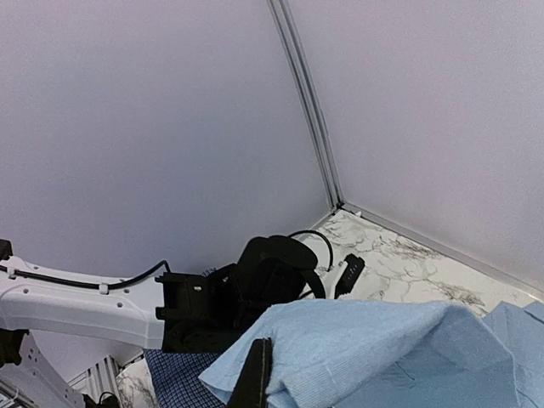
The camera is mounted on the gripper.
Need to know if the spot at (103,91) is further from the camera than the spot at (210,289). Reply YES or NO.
YES

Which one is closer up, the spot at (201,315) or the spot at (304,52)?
the spot at (201,315)

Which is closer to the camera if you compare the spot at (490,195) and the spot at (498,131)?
I'd say the spot at (498,131).

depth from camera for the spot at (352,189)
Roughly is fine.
I'd say 0.74 meters.

